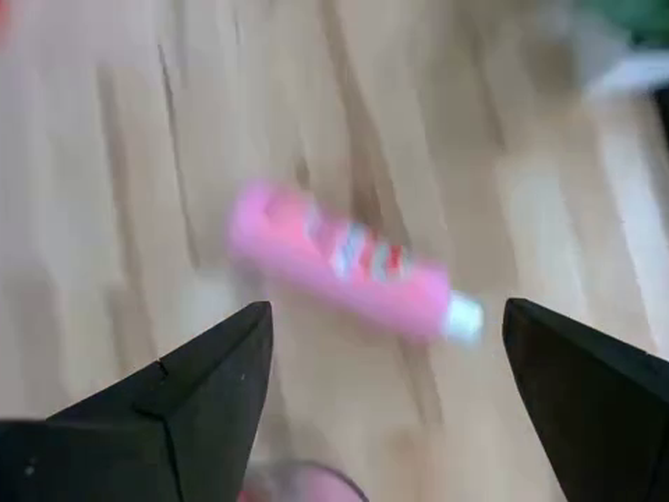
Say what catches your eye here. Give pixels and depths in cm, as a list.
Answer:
- pink squeeze bottle (336, 272): 26.0 cm

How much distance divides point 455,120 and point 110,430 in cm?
32.0

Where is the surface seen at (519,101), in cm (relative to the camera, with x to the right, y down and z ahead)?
(13.8, -11.2, 33.1)

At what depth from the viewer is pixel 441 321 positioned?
0.27 m

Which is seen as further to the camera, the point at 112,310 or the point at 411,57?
the point at 411,57

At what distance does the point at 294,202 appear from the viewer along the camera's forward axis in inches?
10.66

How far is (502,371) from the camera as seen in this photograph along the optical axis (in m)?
0.30

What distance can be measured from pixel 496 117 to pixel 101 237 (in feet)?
0.94

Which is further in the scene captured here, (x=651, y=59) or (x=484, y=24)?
(x=484, y=24)

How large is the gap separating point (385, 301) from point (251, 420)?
0.18m

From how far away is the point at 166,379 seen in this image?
0.07 metres

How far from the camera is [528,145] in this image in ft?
1.07

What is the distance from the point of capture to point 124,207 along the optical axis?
12.10 inches

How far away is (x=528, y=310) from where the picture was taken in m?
0.10

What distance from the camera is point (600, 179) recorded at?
32.6 centimetres

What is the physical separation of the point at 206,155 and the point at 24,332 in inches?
6.31

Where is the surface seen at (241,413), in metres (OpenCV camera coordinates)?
(-0.017, 0.030, 0.086)

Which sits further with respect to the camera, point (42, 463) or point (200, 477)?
point (200, 477)
